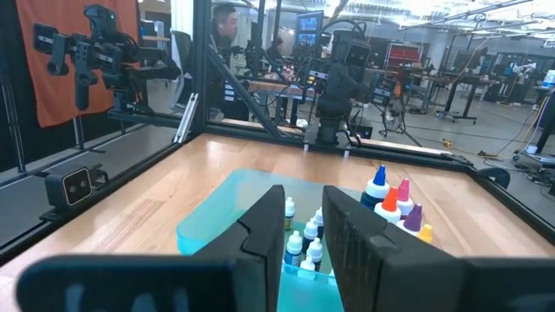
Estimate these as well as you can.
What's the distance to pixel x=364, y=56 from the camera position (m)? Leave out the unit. 0.576
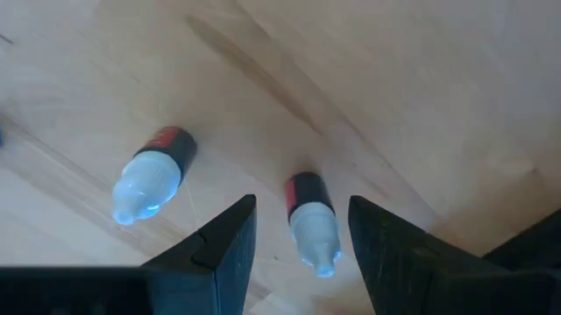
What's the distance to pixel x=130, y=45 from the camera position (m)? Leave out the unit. 0.101
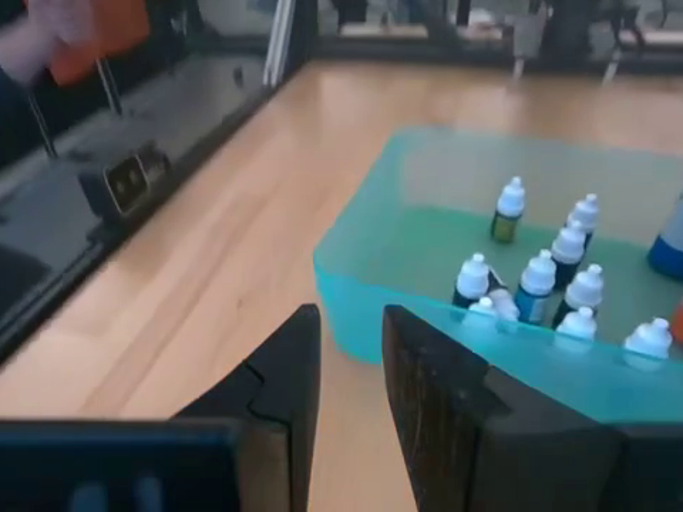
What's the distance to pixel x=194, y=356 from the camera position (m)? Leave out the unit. 0.273
